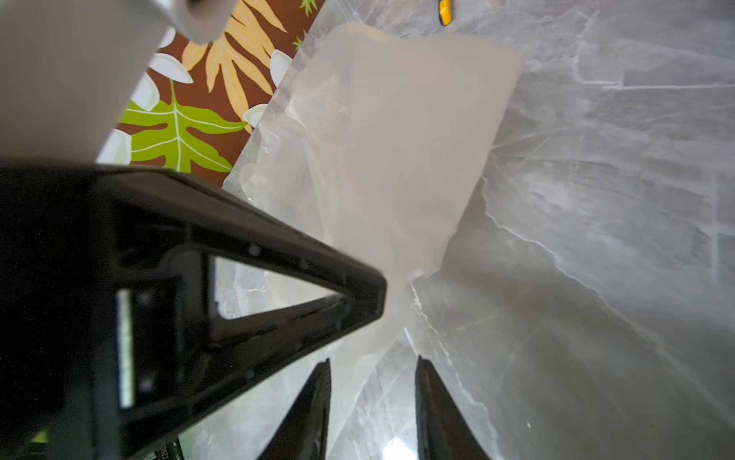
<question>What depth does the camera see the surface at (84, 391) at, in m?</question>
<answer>around 0.056 meters</answer>
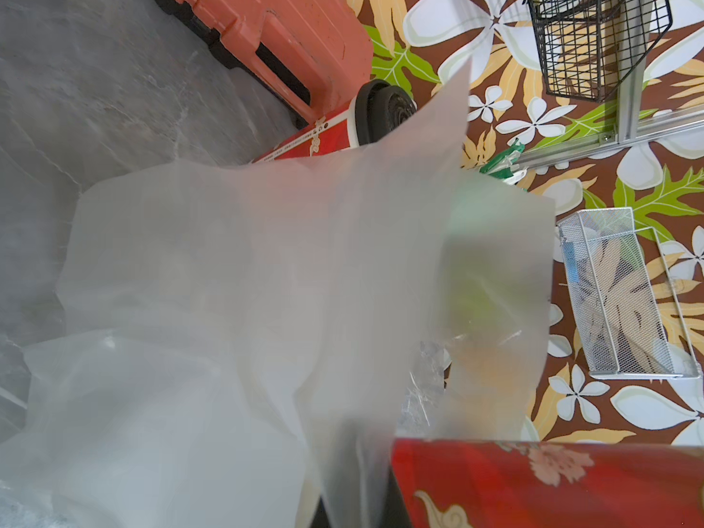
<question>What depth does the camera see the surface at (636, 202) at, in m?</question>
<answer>around 0.639 meters</answer>
